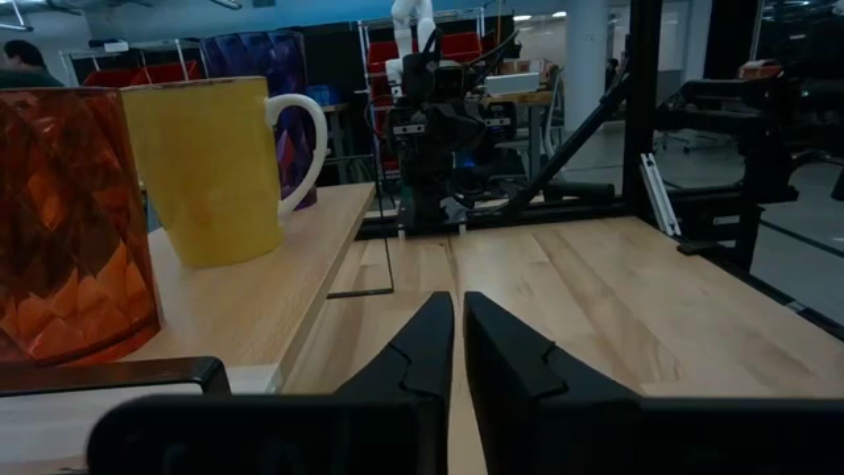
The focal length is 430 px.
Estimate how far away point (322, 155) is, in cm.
31.6
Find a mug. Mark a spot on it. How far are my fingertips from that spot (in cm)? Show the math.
Where the fingertips would meet: at (465, 316), depth ~ 11.0 cm
Mug: at (201, 120), depth ~ 25.1 cm
Forward = object depth - fingertip depth = 25.1 - 11.0 = 14.1 cm
Right of the fingertips ~ -14.3 cm
Down from the fingertips ~ -9.1 cm
Straight-line distance = sqrt(forward**2 + right**2 + down**2) = sqrt(14.1**2 + (-14.3)**2 + (-9.1)**2) = 22.0 cm
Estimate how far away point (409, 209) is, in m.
0.80
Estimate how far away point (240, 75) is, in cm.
36.4
